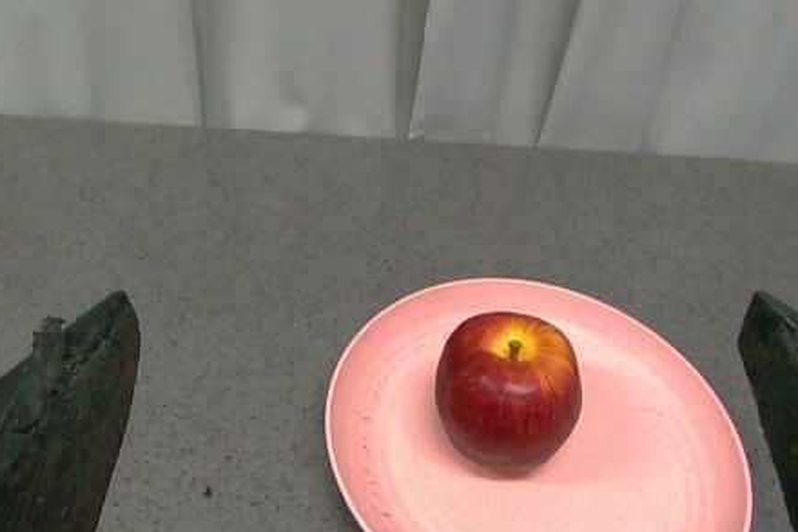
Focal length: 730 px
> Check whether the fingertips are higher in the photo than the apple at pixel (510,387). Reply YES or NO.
YES
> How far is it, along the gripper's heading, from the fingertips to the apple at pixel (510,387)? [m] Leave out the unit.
0.178
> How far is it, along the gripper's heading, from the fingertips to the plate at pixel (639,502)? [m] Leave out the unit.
0.167
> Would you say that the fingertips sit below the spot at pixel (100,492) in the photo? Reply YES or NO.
NO
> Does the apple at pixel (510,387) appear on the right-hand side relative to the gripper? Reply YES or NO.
YES
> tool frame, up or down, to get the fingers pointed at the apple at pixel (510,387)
down
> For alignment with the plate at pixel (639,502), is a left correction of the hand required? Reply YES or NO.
NO
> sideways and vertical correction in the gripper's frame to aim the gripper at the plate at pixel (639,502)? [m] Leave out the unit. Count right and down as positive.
0.136, 0.270
